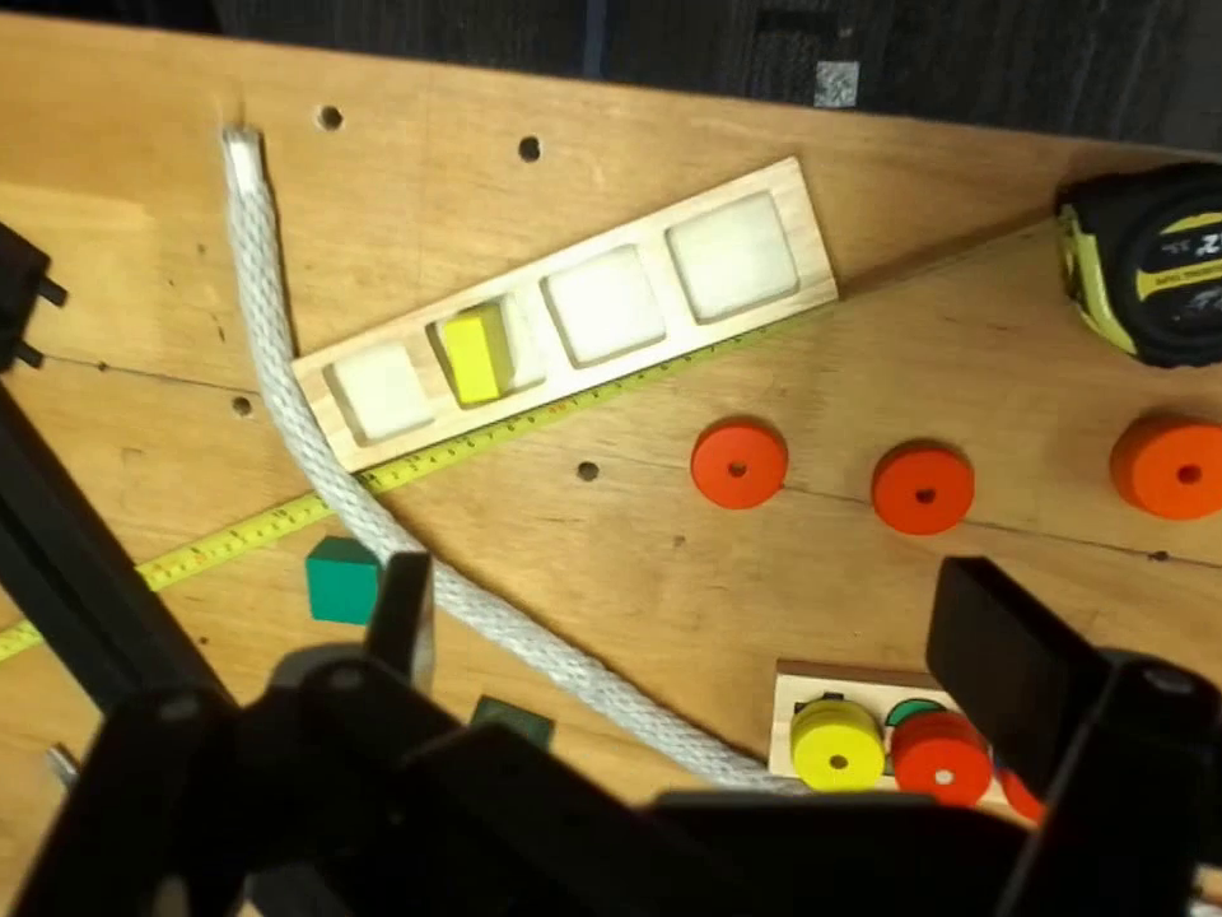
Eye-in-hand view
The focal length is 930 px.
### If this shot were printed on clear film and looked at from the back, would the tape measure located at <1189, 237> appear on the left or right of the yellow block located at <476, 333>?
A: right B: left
B

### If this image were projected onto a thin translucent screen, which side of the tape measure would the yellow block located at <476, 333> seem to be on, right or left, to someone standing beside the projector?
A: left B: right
A

